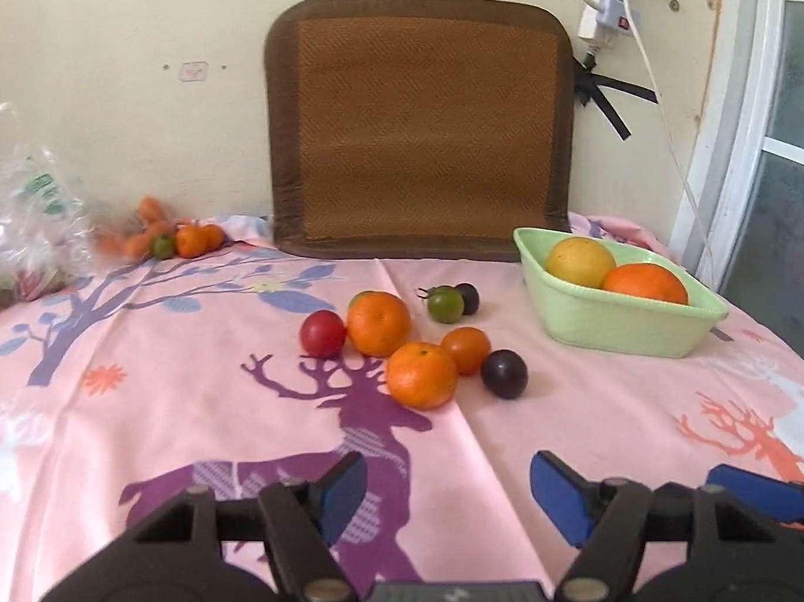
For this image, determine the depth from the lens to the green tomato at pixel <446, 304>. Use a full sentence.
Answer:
The green tomato at pixel <446, 304> has a depth from the camera of 32.6 cm.
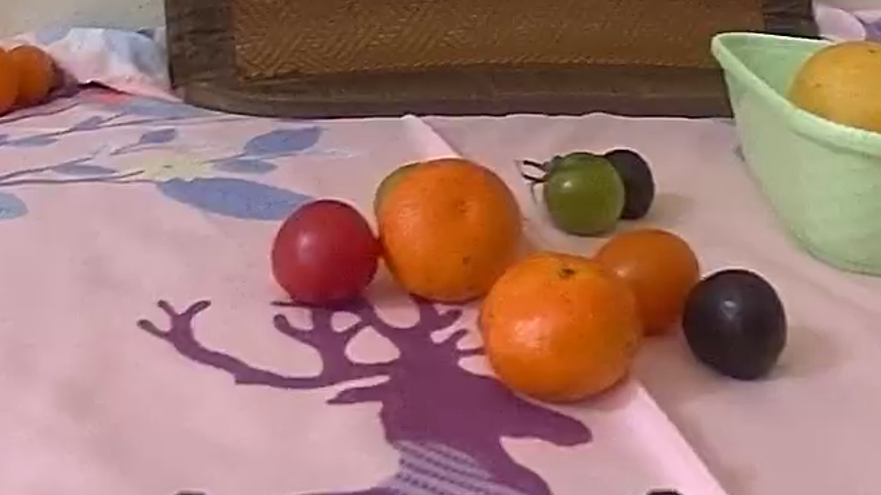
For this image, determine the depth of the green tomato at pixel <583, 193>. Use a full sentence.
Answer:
The green tomato at pixel <583, 193> has a depth from the camera of 33.6 cm.
